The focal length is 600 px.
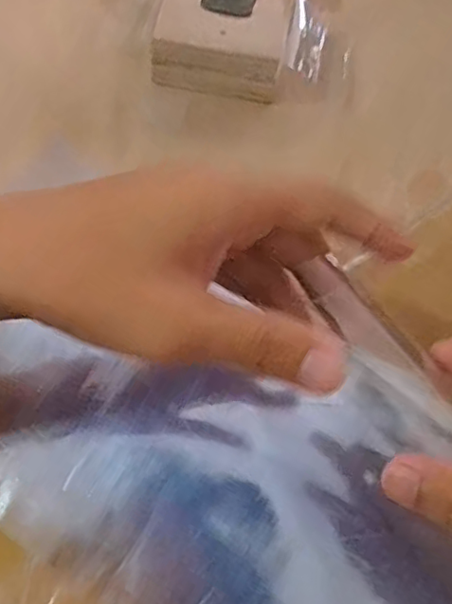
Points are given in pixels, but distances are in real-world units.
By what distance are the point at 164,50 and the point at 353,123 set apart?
0.124 m

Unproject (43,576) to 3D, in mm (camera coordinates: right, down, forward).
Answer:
(-82, 122, 263)

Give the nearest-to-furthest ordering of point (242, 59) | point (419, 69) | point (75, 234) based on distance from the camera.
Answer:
point (75, 234) < point (242, 59) < point (419, 69)

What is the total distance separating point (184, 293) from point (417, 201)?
213 mm

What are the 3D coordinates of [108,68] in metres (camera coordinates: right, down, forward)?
(-0.076, -0.150, 0.389)

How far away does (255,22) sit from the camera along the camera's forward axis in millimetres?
374

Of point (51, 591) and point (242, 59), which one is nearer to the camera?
point (51, 591)

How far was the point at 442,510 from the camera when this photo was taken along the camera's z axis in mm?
207

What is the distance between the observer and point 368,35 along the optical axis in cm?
42.0

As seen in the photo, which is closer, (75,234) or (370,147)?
(75,234)

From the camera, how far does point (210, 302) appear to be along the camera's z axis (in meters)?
0.191

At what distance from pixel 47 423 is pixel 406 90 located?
30.0 centimetres

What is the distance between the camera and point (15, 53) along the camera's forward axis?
39.7 centimetres

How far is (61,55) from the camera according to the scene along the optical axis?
39.5cm

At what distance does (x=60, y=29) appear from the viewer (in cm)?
40.5

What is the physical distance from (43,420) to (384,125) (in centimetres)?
26.8

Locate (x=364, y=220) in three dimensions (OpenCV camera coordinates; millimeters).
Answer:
(50, -30, 224)

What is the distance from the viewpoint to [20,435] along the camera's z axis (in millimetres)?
282

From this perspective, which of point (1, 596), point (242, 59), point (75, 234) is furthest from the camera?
point (242, 59)

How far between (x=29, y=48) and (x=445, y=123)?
27.3 centimetres

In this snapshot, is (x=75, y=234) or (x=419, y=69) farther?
(x=419, y=69)

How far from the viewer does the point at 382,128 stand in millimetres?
383

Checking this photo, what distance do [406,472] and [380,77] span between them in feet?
0.911
